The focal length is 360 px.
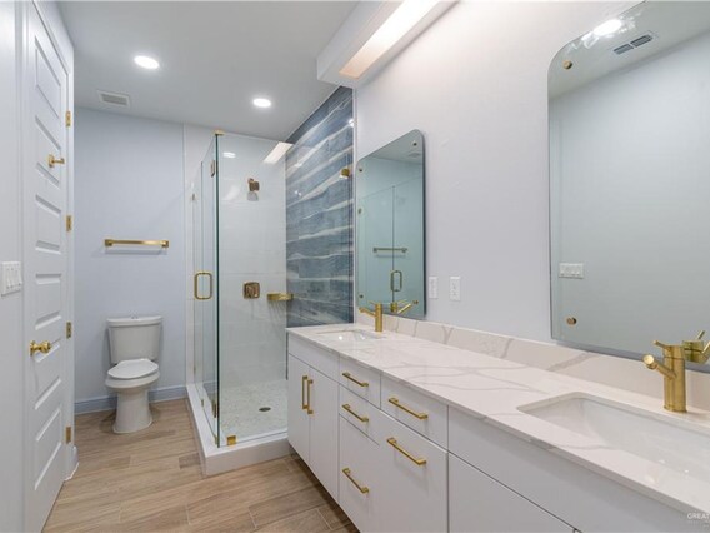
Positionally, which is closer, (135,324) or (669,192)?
(669,192)

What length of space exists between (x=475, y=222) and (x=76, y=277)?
3.33 metres

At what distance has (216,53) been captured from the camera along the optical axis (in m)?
2.34

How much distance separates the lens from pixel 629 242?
3.50 ft

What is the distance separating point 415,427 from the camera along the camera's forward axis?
1.14 metres

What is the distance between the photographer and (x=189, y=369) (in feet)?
11.6

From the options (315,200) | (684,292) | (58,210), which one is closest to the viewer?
(684,292)

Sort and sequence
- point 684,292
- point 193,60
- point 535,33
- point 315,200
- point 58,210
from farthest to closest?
point 315,200
point 193,60
point 58,210
point 535,33
point 684,292

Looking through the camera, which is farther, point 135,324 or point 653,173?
point 135,324

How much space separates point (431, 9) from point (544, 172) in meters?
1.06

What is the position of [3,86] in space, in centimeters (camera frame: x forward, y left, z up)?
(125, 122, 62)

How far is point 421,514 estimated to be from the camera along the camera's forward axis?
1106 mm

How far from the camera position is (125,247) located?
10.8 ft

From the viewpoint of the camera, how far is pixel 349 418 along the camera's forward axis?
5.05 feet

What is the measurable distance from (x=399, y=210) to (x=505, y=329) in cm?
96

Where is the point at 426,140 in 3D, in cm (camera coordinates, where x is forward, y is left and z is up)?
(189, -39, 67)

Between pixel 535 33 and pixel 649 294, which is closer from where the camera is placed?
pixel 649 294

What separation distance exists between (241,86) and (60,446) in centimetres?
261

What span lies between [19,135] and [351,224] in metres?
1.79

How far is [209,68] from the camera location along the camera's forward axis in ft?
8.22

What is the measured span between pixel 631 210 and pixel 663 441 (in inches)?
24.9

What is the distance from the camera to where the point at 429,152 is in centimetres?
188

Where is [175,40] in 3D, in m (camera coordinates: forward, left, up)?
(2.21, 1.10, 1.39)
